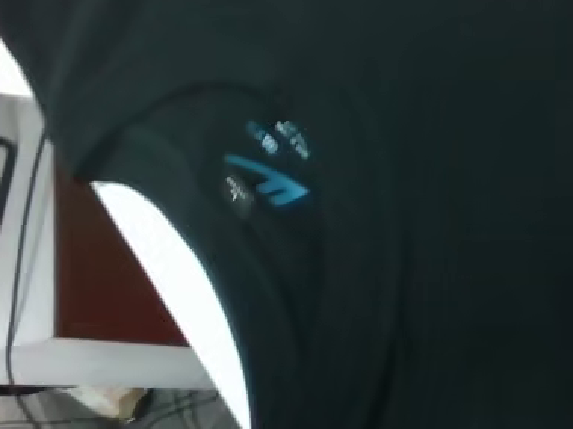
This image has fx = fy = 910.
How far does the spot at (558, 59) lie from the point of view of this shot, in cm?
about 26.2 cm
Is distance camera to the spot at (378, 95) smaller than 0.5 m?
yes
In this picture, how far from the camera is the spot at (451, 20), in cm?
about 28.5 cm
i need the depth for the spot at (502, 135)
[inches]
about 10.4 in
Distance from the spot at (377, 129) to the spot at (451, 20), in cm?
about 4.1 cm
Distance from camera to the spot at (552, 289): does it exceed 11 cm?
yes
